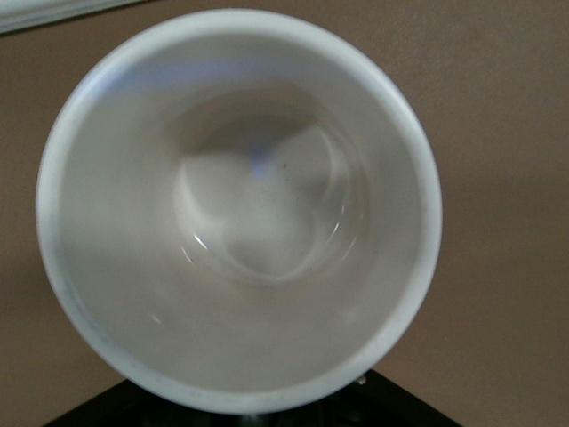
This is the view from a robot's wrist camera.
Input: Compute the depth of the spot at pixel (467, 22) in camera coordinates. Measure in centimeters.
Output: 16.1 centimeters
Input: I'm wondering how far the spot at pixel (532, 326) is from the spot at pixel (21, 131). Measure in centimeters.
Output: 27.5 centimeters
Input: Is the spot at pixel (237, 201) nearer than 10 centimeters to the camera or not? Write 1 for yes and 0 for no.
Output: 0
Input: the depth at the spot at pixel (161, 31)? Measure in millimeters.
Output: 73 millimeters
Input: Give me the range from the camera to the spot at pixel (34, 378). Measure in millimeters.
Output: 180 millimeters
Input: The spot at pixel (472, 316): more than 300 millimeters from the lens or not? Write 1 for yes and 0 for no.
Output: 0
